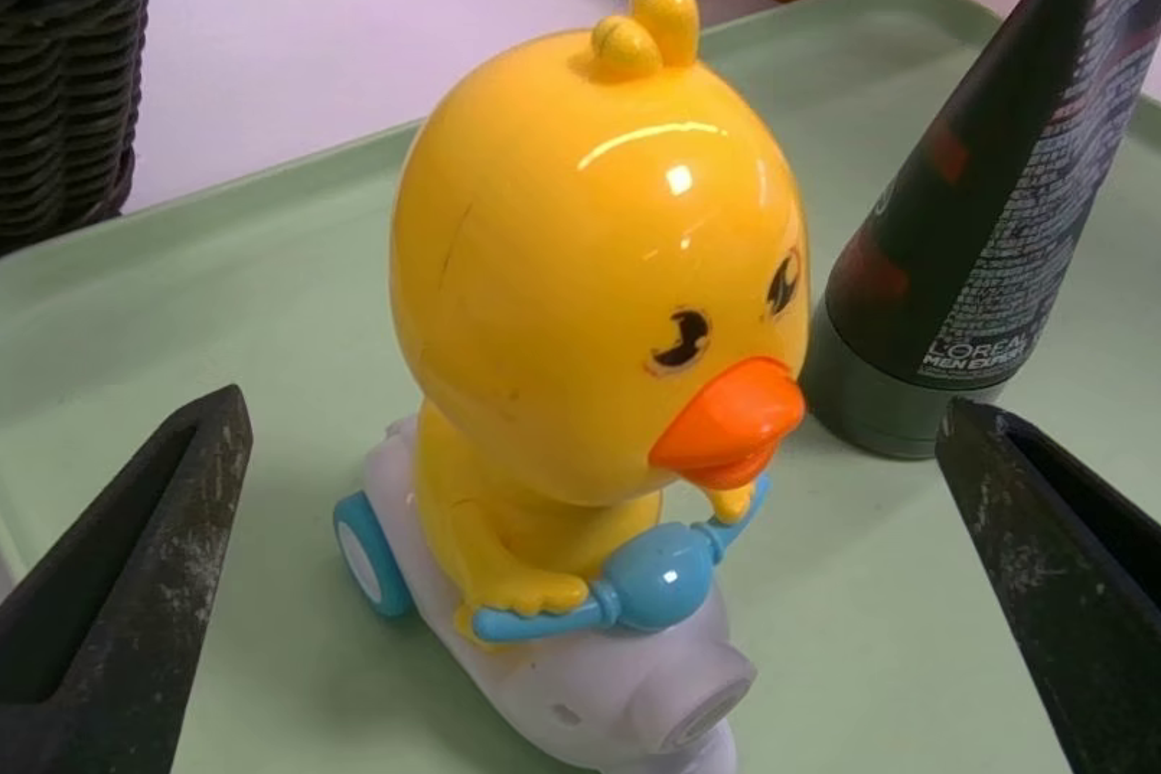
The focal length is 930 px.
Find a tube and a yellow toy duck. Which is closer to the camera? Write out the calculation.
Tube: at (945, 278), depth ≈ 17.9 cm
Yellow toy duck: at (599, 231), depth ≈ 9.6 cm
Comparison: 9.6 < 17.9
Answer: yellow toy duck
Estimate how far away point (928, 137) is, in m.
0.17
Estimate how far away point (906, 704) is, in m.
0.19
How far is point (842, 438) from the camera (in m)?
0.23
